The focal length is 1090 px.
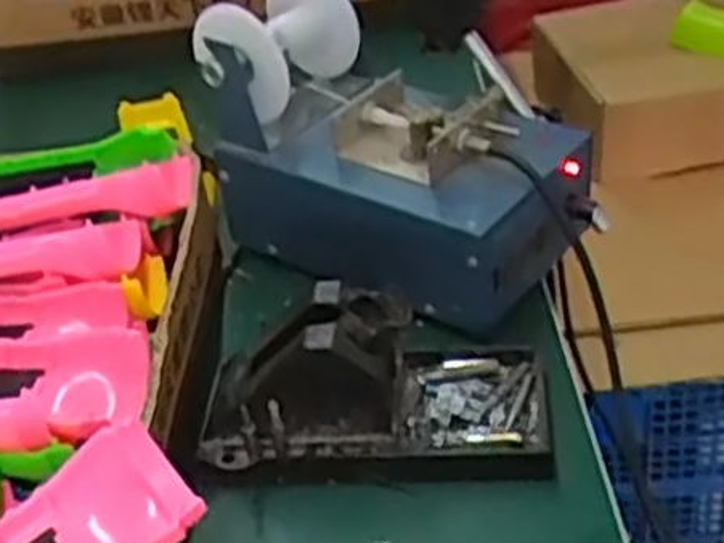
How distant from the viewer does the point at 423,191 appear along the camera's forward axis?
54.1cm

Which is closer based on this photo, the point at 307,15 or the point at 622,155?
the point at 307,15

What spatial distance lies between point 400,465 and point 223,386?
0.312 ft

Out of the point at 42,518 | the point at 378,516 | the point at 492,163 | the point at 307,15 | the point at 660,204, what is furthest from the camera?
the point at 660,204

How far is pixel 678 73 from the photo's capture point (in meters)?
0.94

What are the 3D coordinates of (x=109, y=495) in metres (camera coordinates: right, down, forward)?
(-0.090, 0.080, 0.390)

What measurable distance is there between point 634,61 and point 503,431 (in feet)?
1.76

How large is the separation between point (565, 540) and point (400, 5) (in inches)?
12.60

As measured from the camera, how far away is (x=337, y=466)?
484mm

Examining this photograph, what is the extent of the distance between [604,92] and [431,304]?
1.530ft

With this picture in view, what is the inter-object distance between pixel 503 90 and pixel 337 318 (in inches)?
7.77

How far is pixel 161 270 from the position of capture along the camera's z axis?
1.829 ft

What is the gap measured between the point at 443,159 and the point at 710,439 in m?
0.49

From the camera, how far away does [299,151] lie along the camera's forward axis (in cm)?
57.8

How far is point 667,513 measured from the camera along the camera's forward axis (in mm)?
964

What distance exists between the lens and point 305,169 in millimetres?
566

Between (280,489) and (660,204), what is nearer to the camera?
(280,489)

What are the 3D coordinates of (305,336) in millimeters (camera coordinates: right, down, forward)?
(-24, 28, 464)

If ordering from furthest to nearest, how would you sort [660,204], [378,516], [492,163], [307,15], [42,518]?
1. [660,204]
2. [307,15]
3. [492,163]
4. [378,516]
5. [42,518]

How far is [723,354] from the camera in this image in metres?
0.79

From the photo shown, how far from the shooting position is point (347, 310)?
0.47 m

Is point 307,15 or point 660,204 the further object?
point 660,204

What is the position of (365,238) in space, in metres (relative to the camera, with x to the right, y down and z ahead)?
(0.002, -0.017, 0.551)
